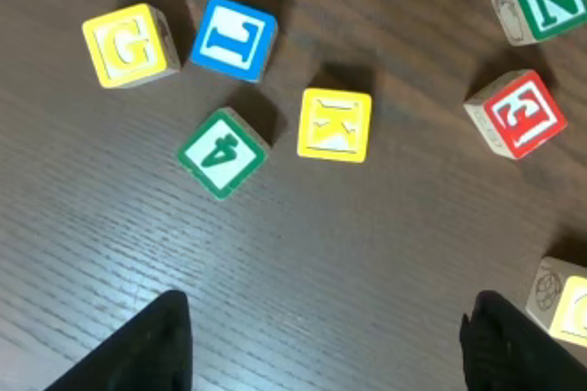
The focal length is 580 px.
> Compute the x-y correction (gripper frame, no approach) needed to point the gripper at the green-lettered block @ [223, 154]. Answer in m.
Left 0.043m, down 0.051m.
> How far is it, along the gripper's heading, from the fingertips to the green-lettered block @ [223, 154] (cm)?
Approximately 14.8cm.
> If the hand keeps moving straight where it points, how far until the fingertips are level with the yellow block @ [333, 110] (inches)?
Approximately 6.2in.
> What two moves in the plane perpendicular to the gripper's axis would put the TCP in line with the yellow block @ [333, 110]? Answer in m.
Right 0.004m, down 0.034m.
